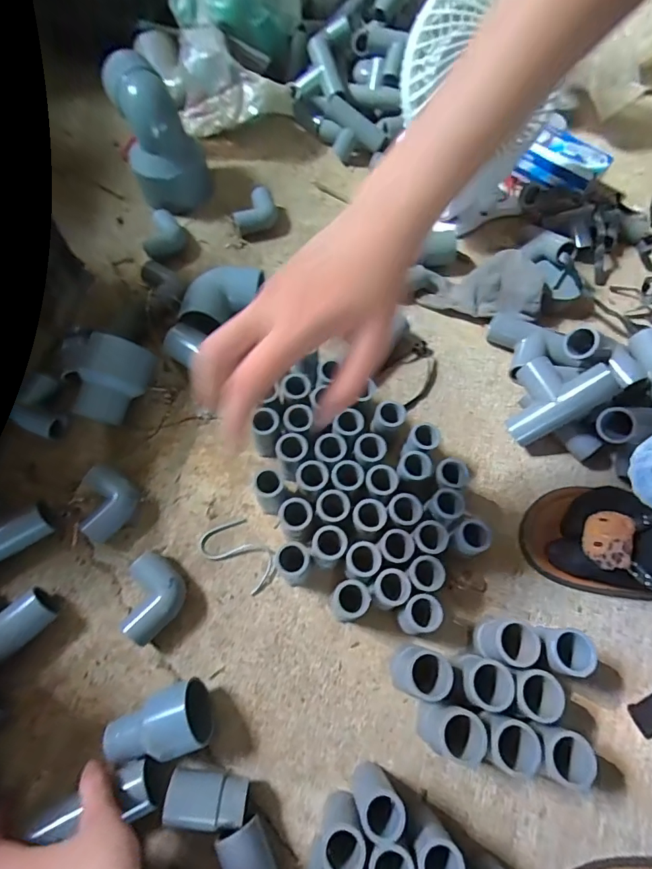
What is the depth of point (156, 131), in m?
0.51
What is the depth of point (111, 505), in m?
0.39
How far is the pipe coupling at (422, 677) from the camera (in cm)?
34.7
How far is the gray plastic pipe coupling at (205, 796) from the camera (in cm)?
32.6
